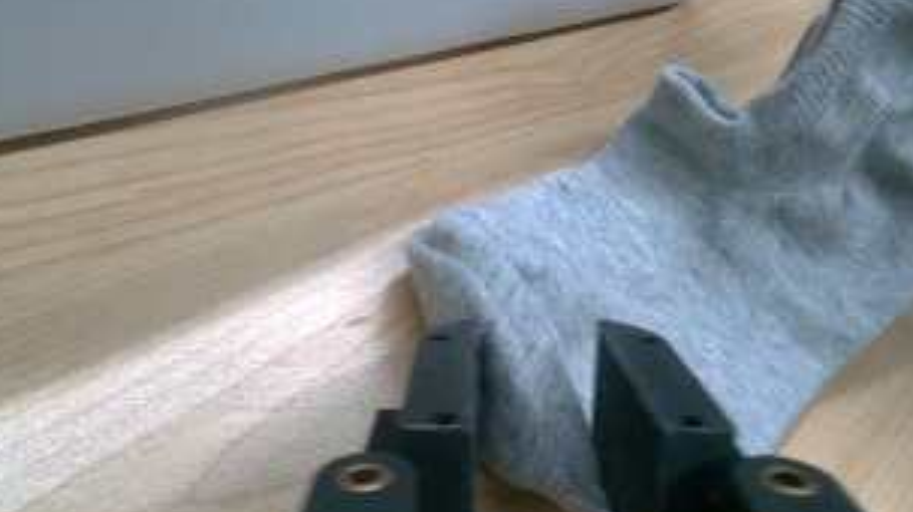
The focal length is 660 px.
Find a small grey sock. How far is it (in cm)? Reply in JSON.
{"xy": [754, 227], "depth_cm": 15.1}
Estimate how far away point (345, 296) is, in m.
0.124
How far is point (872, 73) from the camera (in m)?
0.133
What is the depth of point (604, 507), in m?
0.097
